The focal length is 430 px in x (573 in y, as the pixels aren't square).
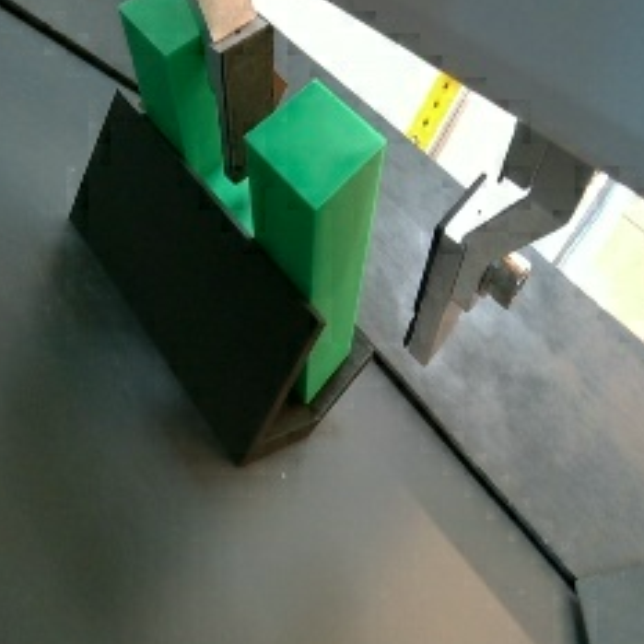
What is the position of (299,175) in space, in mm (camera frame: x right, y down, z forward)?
(-6, -31, 121)

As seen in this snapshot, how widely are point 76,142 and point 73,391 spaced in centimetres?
18.5

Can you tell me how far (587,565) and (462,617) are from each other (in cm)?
18.7

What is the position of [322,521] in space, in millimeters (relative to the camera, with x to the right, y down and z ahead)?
(0, 56, 161)

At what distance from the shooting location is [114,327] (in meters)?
0.15

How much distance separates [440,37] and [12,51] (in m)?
0.34

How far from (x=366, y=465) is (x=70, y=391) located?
143 mm

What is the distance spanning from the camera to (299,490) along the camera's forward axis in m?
0.16

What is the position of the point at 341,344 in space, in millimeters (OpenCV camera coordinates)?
(8, 7, 191)

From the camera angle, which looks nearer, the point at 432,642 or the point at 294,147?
the point at 294,147

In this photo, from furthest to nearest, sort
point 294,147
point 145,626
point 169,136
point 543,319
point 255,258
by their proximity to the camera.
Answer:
point 543,319 → point 169,136 → point 255,258 → point 294,147 → point 145,626

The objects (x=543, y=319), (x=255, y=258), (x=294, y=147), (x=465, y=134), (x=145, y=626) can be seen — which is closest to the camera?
(x=145, y=626)

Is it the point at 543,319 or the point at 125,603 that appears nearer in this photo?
the point at 125,603

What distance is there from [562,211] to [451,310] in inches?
1.31

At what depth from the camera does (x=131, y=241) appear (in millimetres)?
171

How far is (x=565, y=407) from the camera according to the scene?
36.6 cm

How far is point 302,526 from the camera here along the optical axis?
150 millimetres

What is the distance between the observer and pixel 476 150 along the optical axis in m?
0.55

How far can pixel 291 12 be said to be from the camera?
1.952 ft

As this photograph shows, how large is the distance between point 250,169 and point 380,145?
39 millimetres

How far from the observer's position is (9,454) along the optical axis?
0.09 metres

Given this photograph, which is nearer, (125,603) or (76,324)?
(125,603)

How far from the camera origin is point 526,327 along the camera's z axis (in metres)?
0.40
